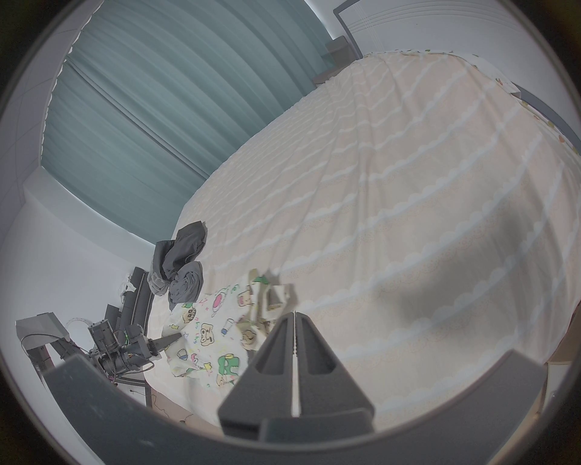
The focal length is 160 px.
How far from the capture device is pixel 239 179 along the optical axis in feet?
2.31

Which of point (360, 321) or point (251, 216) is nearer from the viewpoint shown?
point (360, 321)

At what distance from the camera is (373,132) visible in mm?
296

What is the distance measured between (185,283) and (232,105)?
4.637 feet

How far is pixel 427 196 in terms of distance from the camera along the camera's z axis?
0.19 meters

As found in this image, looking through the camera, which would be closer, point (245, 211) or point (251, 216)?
point (251, 216)

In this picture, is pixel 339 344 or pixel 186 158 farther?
pixel 186 158

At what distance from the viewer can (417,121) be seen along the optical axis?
233 millimetres

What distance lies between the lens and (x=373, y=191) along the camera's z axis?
24.0 centimetres

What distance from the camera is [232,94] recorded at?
997mm

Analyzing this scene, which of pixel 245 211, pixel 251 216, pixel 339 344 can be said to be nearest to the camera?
pixel 339 344

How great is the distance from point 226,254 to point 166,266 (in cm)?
33.7

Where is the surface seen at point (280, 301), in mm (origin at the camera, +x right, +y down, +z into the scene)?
(-16, 111, 240)

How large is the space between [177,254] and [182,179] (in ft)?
4.56

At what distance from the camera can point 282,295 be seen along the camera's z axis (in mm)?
243

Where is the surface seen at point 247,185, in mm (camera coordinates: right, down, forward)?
(-169, -186, 593)

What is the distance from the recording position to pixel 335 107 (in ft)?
1.53

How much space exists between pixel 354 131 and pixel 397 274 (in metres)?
0.36

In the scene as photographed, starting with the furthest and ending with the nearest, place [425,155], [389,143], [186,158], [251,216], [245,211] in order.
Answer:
[186,158] > [245,211] > [251,216] > [389,143] > [425,155]

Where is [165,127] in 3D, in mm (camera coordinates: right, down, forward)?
(-1149, -972, 1033)

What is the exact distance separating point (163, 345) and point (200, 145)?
1609 mm

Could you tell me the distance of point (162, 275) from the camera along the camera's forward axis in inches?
21.43

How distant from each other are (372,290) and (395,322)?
4.9 centimetres
